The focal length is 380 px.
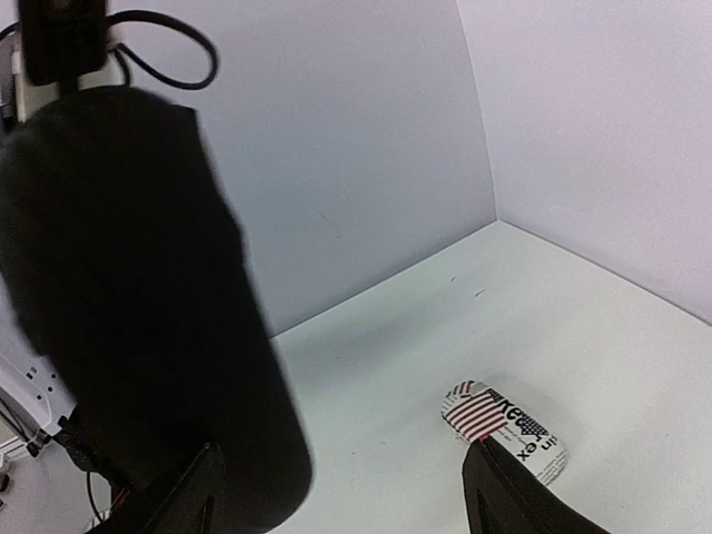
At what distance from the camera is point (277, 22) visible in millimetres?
468

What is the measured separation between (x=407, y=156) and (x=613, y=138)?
343 mm

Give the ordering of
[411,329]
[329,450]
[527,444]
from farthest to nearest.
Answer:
[411,329], [329,450], [527,444]

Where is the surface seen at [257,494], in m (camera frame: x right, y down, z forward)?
(-0.030, 0.074, 0.108)

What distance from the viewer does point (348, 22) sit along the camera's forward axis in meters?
0.509

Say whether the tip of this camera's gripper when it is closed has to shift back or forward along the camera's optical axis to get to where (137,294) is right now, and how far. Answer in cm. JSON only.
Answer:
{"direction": "back", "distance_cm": 1.8}

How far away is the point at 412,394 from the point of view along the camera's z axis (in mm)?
465

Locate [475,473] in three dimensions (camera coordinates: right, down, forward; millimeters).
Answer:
(35, 56, 90)

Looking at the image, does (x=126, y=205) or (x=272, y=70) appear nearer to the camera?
(x=126, y=205)

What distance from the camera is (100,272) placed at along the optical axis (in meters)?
0.070

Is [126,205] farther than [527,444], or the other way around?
[527,444]

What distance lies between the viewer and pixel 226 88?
1.570 feet

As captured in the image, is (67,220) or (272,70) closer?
(67,220)

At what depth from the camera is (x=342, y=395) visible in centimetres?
49.7

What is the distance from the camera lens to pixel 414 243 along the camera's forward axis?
712 mm

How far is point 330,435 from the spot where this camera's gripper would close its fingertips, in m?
0.387

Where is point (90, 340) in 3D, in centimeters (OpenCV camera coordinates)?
(-5.7, 1.6, 7.0)

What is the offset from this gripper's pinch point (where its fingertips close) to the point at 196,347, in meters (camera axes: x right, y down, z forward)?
(-0.036, -0.033, -0.008)

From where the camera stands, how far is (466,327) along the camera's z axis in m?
0.534

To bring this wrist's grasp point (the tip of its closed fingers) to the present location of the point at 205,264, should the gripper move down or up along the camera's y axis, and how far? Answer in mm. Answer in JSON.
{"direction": "up", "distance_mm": 53}

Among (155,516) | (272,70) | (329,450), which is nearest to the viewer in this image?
(155,516)

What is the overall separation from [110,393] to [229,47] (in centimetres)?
52.1

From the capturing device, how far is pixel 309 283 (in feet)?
2.135

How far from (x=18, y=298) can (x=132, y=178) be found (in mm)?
38

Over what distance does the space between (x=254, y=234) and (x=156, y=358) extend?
51.2 cm

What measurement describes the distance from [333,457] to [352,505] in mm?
70

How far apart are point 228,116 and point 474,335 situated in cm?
46.6
